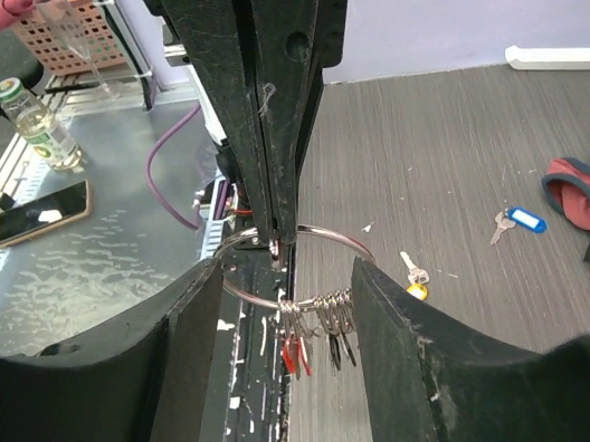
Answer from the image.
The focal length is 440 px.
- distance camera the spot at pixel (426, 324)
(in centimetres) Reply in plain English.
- In camera coordinates, the spot at pixel (426, 324) has a depth of 8.8 cm.
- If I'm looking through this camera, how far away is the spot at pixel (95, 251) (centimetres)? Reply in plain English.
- Relative to the camera, the spot at pixel (95, 251) sits at a depth of 66.7 cm.
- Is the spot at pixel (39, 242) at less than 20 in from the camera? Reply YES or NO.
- NO
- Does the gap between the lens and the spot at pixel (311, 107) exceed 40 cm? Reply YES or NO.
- NO
